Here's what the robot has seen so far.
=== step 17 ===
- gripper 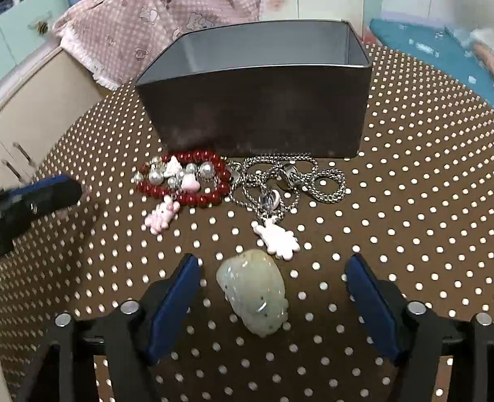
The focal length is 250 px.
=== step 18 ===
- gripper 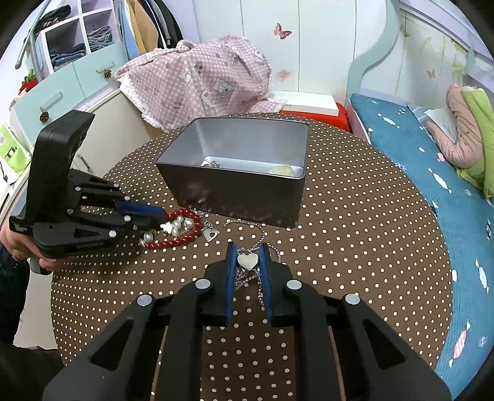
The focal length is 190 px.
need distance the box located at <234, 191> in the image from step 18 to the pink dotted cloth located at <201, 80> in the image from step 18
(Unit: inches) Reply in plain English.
Between the box located at <234, 191> in the image from step 18 and the pink dotted cloth located at <201, 80> in the image from step 18, the distance is 29.6 inches.
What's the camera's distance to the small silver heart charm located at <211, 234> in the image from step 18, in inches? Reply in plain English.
The camera sees the small silver heart charm located at <211, 234> in the image from step 18 at a depth of 7.5 inches.
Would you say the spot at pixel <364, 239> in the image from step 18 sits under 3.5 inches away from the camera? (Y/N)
N
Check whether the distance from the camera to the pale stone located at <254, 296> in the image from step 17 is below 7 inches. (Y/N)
Y
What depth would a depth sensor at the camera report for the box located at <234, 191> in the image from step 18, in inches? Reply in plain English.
The box located at <234, 191> in the image from step 18 lies at roughly 6.6 inches from the camera.
